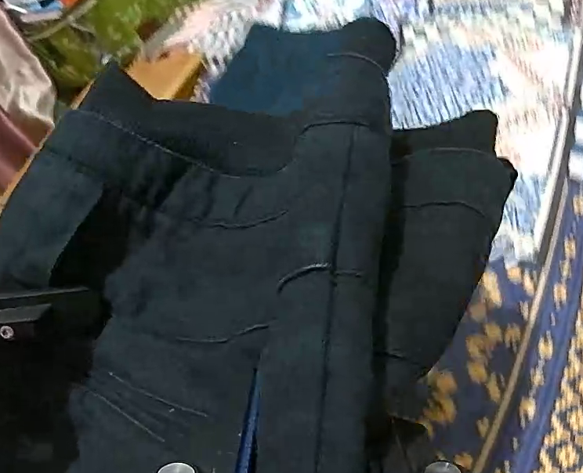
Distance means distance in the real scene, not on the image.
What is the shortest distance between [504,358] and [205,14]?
103.9cm

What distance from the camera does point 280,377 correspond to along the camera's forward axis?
84mm

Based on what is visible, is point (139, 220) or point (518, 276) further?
point (518, 276)

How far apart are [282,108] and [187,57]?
42.6 centimetres

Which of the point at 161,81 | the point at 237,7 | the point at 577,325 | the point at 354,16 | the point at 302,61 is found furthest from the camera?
the point at 237,7

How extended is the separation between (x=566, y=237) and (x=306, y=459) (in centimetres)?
24.4

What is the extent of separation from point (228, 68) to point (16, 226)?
45.9cm

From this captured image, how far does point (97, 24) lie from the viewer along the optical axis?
1.40 metres

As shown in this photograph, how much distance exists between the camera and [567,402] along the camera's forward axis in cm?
18.3

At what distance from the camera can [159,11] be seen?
1.48m

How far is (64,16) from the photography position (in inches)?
54.96

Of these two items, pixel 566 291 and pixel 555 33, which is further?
pixel 555 33

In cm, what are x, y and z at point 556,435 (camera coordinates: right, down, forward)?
(11.4, 8.4, 17.3)

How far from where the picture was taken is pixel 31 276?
0.558 feet

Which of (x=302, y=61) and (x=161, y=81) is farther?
(x=161, y=81)

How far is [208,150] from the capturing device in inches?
7.23

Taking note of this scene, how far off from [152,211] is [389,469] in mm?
135

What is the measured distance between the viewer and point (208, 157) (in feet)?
0.60

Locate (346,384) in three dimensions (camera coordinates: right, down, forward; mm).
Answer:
(10, 26, 81)

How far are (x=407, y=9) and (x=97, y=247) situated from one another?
507 millimetres

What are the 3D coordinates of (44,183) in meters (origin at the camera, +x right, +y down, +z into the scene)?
(-0.097, -0.022, 0.173)

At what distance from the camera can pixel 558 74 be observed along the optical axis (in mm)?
303

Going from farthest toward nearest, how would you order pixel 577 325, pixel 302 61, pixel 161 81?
pixel 161 81 > pixel 302 61 > pixel 577 325
